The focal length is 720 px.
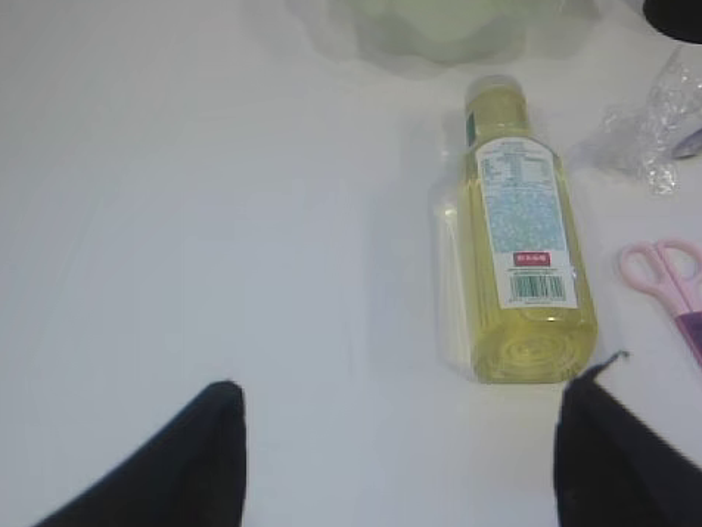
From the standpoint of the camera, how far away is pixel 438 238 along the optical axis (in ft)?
1.481

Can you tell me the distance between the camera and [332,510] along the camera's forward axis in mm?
354

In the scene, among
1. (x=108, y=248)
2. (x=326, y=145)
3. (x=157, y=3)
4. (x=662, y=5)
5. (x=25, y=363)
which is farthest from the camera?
(x=157, y=3)

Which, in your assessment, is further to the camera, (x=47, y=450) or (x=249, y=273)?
(x=249, y=273)

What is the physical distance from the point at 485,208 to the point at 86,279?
0.780 feet

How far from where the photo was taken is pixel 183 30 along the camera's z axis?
0.587 m

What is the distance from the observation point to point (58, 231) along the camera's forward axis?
46.3 centimetres

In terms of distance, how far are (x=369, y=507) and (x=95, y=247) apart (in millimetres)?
231

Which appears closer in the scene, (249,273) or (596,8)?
(249,273)

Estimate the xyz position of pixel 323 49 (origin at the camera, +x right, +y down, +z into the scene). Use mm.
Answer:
(-21, -169, 568)

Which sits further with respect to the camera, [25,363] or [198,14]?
[198,14]

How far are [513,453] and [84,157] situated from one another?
340mm

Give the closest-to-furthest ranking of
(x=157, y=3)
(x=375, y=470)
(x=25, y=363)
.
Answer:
(x=375, y=470) < (x=25, y=363) < (x=157, y=3)

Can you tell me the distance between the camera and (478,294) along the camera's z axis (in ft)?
1.199

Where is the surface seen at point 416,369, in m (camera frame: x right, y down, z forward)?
(0.036, 0.058, 0.397)

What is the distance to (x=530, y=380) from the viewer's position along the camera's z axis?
0.384 m

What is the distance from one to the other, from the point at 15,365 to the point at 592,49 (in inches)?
18.08

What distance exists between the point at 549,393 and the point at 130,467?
32.6 cm

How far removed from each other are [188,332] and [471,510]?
18.0 centimetres

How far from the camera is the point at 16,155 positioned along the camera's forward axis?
0.504 m

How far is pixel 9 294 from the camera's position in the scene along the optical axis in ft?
1.425

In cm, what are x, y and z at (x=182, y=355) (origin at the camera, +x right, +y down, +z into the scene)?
(-9.2, 5.0, 40.7)

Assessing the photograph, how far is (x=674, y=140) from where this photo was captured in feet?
1.630
